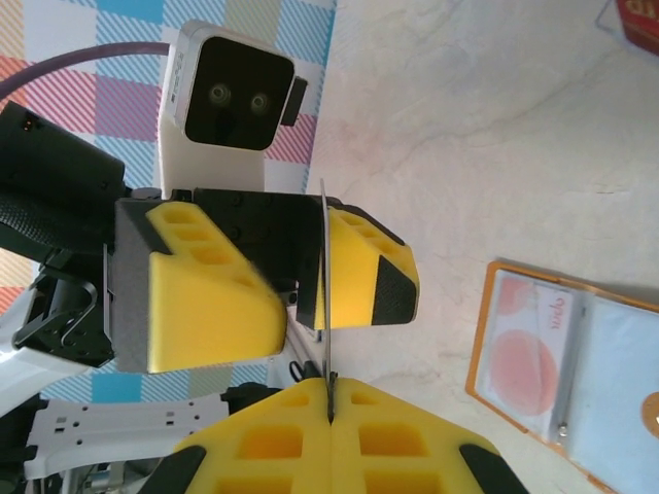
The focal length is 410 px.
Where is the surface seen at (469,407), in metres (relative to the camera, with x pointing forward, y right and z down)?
(0.316, 0.114, 0.125)

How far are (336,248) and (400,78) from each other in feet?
1.09

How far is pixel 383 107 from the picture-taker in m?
0.47

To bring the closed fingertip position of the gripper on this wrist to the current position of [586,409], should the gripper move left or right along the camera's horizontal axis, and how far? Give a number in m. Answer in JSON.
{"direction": "right", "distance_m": 0.141}

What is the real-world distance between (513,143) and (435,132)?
98 millimetres

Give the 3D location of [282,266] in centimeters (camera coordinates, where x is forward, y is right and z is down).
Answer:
(20.1, -2.1, 0.9)

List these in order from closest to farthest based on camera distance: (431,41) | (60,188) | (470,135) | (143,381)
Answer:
(60,188)
(470,135)
(431,41)
(143,381)

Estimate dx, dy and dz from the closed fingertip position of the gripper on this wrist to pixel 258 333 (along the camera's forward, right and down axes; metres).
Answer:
(0.014, -0.019, -0.012)

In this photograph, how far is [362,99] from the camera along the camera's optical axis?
0.52 metres

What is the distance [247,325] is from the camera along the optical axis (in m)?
0.11

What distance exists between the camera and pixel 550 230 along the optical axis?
0.26m

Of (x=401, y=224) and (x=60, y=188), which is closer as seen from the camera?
(x=60, y=188)

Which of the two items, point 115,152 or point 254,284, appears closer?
point 254,284

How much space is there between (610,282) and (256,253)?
0.635 feet

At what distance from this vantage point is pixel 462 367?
0.33 metres

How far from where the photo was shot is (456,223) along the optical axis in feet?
1.12

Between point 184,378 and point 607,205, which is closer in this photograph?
point 607,205

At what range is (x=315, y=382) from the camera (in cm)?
8.6

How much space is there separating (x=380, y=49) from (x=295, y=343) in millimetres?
475

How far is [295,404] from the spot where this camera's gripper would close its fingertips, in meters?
0.02

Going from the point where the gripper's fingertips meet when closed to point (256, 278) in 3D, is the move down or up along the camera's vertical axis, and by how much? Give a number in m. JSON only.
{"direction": "up", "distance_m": 0.027}

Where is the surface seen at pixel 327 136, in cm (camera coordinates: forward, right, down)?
(62.7, 0.5, -17.4)

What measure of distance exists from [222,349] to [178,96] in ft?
0.33

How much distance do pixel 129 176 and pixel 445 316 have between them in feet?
1.81

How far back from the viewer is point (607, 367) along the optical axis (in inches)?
8.18

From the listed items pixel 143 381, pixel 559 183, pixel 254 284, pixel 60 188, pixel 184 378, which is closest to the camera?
pixel 254 284

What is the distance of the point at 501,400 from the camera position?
0.895 ft
